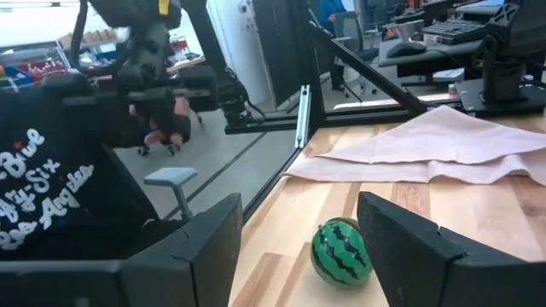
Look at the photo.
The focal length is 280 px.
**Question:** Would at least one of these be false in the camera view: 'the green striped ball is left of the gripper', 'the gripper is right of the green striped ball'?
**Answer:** yes

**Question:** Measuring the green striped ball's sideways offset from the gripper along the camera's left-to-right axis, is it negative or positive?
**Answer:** positive

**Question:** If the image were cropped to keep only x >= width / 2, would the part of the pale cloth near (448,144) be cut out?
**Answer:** no

